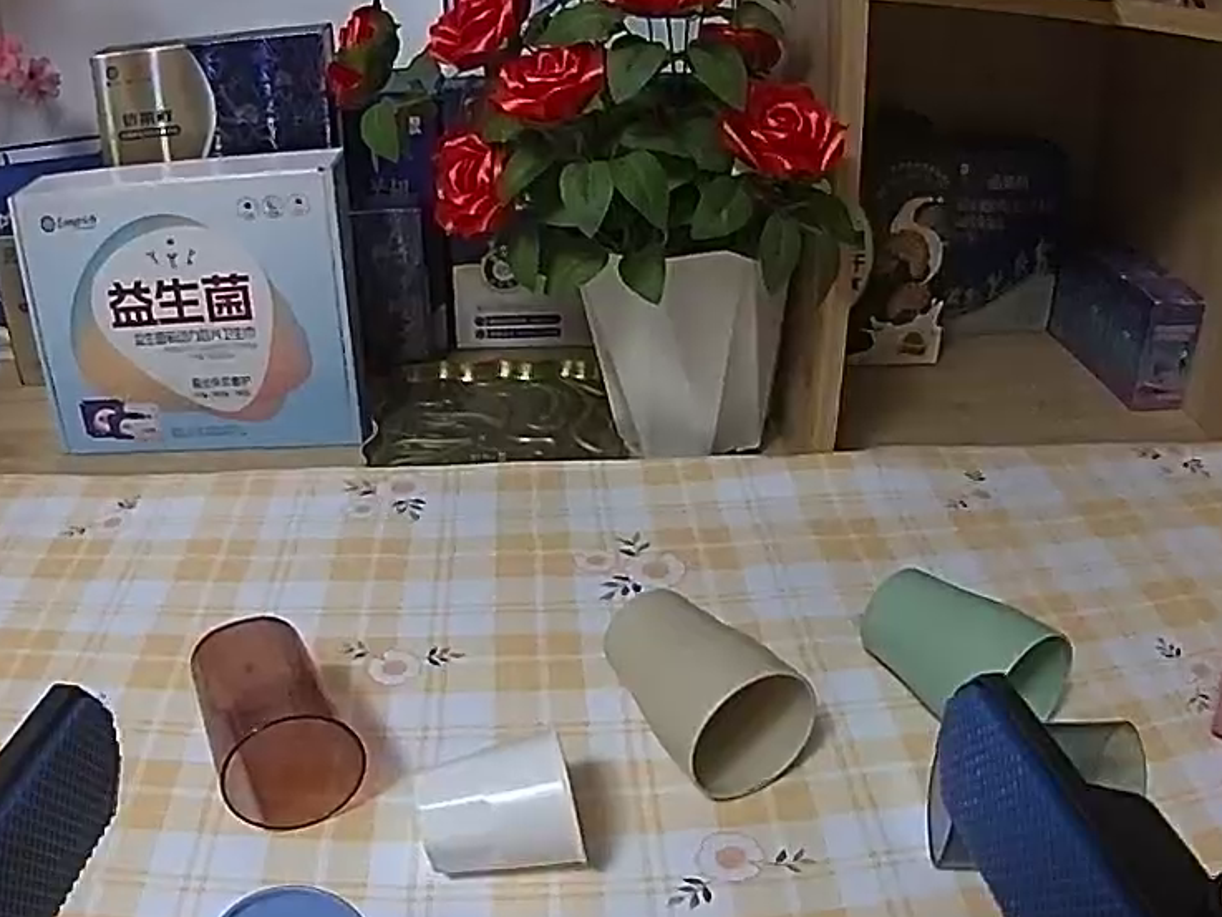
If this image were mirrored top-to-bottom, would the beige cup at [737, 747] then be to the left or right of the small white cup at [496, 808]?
right

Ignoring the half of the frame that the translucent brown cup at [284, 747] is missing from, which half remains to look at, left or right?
left

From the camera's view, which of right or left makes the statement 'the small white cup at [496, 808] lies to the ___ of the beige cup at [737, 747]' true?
left

